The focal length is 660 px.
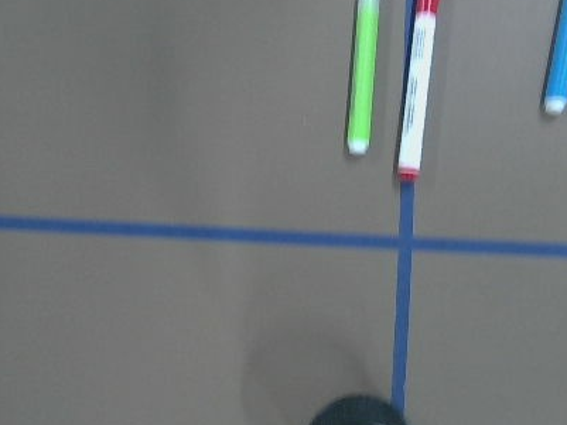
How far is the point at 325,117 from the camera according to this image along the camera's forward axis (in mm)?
503

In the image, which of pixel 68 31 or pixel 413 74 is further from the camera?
pixel 68 31

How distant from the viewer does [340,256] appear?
493 mm

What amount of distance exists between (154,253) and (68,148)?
4.09 inches

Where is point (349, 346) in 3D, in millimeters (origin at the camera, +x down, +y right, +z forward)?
(101, 50, 487)

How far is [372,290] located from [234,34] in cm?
22.2

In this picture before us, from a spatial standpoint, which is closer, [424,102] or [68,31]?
[424,102]

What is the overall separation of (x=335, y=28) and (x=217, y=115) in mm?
112

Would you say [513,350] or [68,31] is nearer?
[513,350]

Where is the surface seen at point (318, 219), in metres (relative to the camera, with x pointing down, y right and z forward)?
(0.005, 0.027, 0.497)

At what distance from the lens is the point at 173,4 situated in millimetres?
518

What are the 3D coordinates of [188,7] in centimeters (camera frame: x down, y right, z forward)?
(-15.7, -7.2, 51.7)

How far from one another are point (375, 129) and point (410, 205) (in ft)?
0.210

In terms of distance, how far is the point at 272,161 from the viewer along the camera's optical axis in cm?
50.3

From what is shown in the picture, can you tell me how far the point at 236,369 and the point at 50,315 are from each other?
5.78 inches

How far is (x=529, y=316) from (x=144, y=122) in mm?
326

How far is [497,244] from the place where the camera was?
19.04 inches

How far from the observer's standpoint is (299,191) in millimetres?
500

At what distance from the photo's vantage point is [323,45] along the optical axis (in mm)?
507

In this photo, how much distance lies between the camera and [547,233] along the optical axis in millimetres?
481

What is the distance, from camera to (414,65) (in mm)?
487
